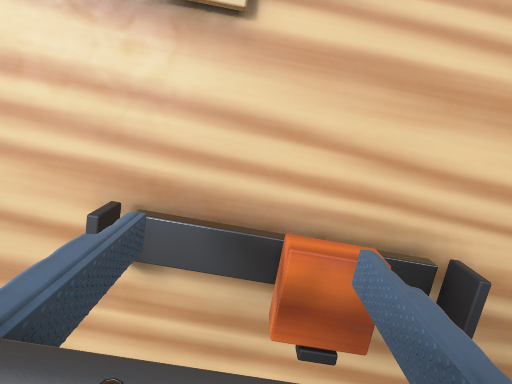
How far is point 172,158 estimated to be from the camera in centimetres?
31.3

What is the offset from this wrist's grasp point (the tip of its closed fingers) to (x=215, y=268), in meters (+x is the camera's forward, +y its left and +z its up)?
(0.102, 0.034, -0.034)

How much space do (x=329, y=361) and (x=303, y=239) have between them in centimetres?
9.2

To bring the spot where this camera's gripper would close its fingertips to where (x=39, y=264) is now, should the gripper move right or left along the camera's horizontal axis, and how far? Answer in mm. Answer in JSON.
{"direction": "left", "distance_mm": 75}

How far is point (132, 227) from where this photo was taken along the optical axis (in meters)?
0.177

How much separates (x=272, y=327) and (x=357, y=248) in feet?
0.293

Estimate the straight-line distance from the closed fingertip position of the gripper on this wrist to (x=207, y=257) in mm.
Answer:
111

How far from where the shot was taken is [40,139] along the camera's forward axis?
310 mm

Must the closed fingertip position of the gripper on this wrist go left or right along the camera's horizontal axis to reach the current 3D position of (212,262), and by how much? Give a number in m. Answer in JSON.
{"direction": "left", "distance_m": 0.037}

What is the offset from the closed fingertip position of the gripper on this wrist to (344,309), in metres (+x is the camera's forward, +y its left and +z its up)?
(0.044, -0.068, -0.051)

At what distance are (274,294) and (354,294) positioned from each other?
63mm

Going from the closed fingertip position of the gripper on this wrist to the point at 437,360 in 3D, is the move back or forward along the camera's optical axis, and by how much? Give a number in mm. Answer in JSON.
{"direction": "back", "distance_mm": 90}

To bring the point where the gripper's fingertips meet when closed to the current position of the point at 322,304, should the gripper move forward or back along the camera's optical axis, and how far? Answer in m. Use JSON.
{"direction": "forward", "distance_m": 0.043}

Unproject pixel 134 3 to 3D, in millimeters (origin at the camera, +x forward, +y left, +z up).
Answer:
(286, 102, 159)

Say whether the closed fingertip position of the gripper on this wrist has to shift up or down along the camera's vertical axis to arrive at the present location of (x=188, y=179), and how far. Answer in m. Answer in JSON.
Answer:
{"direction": "up", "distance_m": 0.047}

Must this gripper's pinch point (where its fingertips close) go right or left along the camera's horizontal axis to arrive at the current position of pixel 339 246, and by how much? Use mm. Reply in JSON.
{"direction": "right", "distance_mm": 68}

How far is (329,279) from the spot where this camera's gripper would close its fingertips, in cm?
7.3

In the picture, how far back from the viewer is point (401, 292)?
154 mm

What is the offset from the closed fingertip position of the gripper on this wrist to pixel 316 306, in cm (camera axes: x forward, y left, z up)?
(4.3, -4.7, -4.9)

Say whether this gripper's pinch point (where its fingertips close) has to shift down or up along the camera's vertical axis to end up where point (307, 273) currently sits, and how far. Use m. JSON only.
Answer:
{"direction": "down", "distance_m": 0.023}
